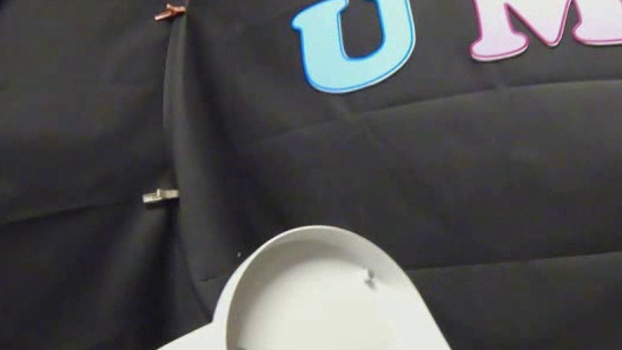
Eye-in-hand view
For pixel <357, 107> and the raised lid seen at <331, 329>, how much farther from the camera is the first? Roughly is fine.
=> Approx. 43cm
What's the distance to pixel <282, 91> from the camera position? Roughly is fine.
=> Approx. 97cm
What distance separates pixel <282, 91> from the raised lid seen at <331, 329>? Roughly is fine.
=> Approx. 72cm
